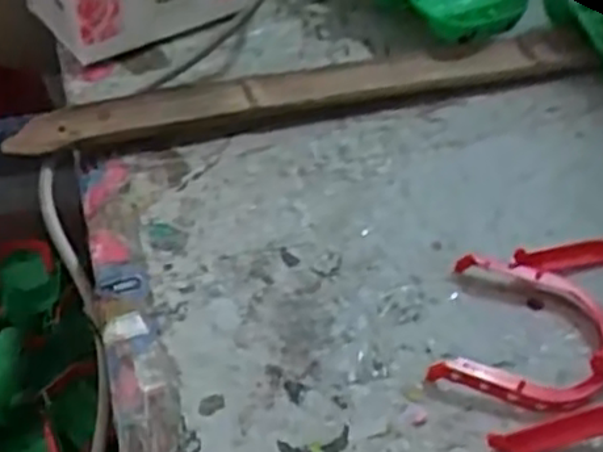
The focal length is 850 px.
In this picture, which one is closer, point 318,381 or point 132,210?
point 318,381

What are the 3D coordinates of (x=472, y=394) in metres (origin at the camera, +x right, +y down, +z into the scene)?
(0.071, 0.071, 0.359)

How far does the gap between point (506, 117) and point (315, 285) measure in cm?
16.0

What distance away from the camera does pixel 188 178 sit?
43.9 centimetres

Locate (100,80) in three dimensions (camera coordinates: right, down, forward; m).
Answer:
(-0.114, -0.082, 0.479)

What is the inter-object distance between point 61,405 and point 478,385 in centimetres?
45.6

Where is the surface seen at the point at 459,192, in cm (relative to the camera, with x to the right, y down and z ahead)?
(8.1, -1.7, 44.3)

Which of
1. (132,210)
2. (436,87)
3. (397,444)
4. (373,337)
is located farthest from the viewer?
(436,87)

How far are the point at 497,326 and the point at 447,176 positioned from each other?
95 millimetres

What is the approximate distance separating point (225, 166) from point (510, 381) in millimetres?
182

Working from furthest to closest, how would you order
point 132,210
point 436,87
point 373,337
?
point 436,87, point 132,210, point 373,337

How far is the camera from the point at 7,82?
2.956 ft

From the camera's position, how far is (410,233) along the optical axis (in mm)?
423

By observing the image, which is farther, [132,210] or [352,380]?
[132,210]

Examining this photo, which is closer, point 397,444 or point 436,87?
point 397,444

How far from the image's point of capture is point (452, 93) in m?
0.484

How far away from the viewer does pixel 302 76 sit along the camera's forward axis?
464 millimetres

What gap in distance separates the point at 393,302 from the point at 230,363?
81 mm

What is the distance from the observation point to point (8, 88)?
91.7cm

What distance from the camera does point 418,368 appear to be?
1.227 feet

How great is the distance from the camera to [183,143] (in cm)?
45.4

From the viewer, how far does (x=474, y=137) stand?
46.8cm
